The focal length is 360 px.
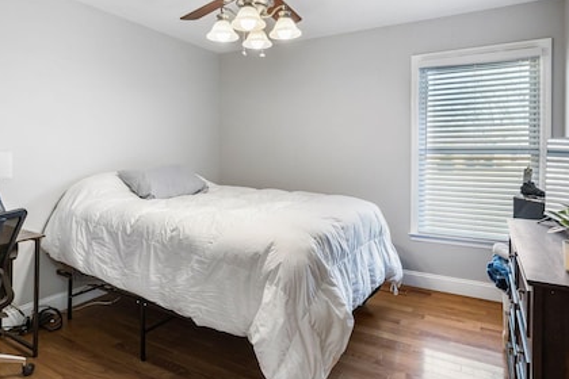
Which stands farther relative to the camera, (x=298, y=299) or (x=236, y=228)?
(x=236, y=228)

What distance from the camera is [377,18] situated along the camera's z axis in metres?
3.27

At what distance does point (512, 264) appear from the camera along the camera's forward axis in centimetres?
195

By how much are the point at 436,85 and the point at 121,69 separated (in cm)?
302

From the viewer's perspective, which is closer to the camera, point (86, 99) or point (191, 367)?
point (191, 367)

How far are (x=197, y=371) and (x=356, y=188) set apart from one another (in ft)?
7.45

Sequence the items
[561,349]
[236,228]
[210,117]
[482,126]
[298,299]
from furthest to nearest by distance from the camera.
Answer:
[210,117], [482,126], [236,228], [298,299], [561,349]

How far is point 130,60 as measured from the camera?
334 centimetres

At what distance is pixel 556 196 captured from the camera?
2031mm

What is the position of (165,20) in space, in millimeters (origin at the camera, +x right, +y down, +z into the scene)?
(-1171, -1661, 3308)

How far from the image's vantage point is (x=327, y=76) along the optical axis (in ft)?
12.4

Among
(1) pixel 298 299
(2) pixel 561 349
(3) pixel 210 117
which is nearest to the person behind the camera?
(2) pixel 561 349

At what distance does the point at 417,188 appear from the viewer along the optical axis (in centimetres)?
355

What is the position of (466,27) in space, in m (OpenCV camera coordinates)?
(1.64, -1.48, 3.20)

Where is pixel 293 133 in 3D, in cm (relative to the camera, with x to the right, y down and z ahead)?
(9, -66, 406)

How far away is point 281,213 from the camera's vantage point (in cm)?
241

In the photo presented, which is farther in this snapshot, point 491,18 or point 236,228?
point 491,18

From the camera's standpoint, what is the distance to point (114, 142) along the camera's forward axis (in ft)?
10.8

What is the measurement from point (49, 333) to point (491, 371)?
2.97 metres

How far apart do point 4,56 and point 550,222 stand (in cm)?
372

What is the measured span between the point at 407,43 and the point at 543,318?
9.39 ft

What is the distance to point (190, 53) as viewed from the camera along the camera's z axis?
13.2ft

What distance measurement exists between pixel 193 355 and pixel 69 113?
216 centimetres
